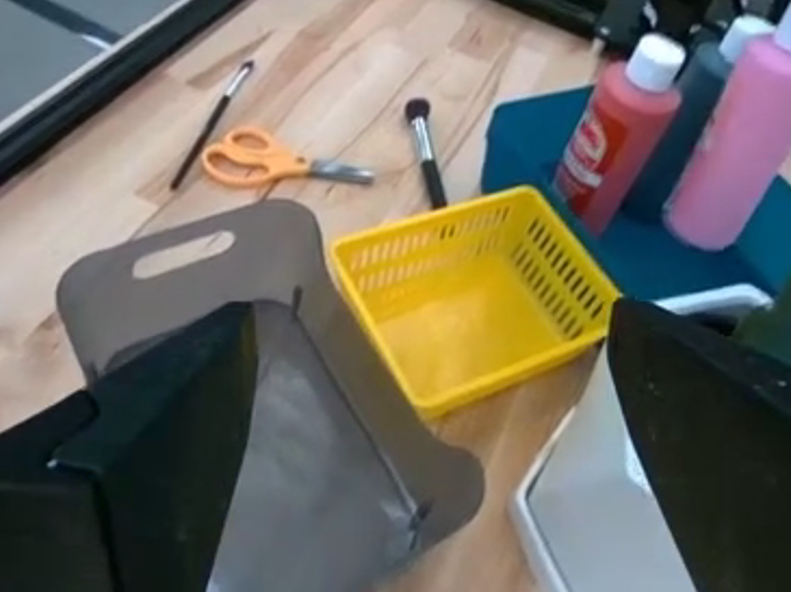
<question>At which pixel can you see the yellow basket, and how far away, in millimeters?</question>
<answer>(469, 287), 474 mm</answer>
